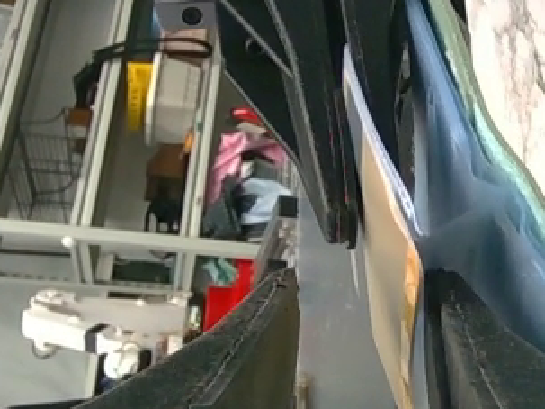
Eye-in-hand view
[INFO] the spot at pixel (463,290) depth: 0.12 metres.
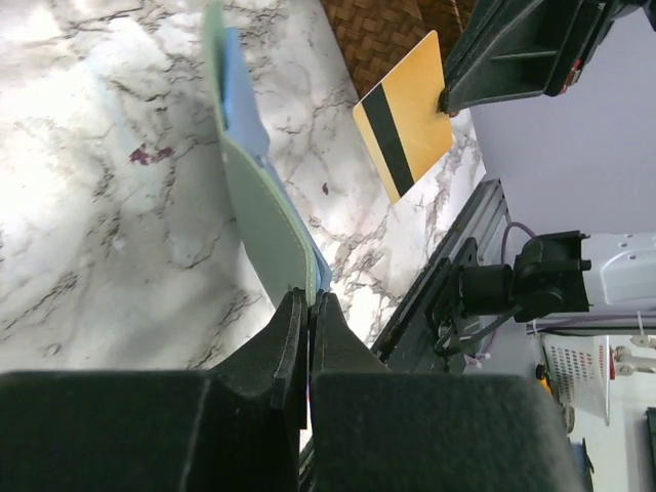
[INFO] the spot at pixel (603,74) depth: 0.58 metres.
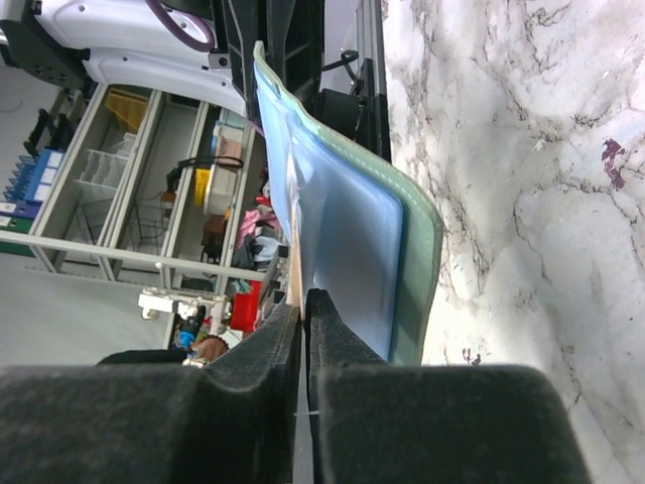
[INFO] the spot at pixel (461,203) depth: 0.29 metres.
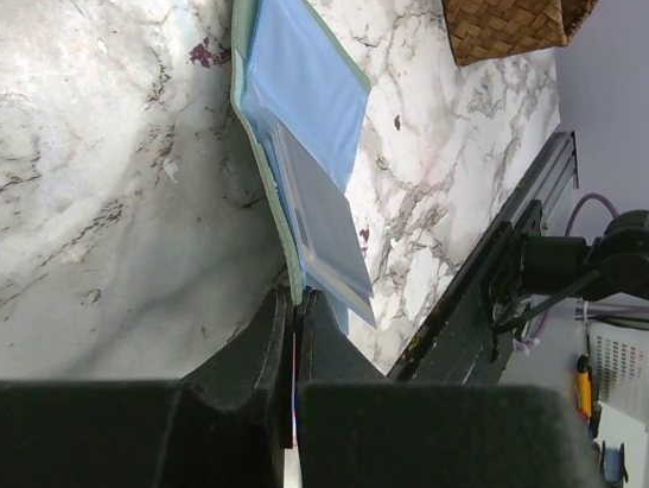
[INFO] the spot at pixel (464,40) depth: 0.35 metres.
